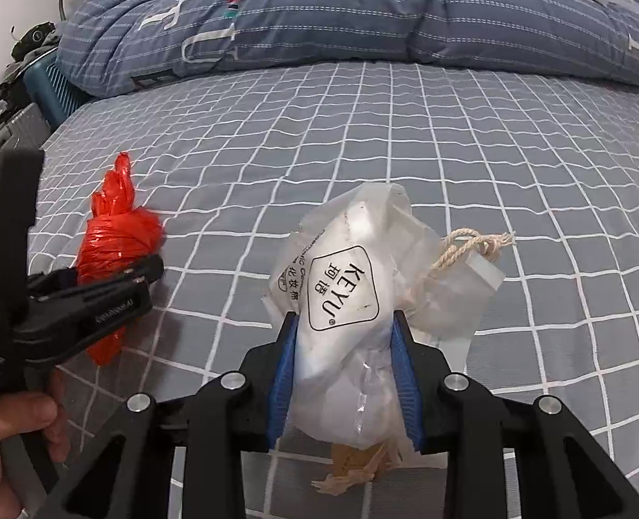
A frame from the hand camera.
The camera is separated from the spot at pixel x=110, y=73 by 0.632 m.
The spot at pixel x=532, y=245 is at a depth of 0.201 m.
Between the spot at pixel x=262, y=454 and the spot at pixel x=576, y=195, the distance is 0.332 m.
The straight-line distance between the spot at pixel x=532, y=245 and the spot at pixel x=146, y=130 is 0.583 m.
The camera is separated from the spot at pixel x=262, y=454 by 0.146 m.
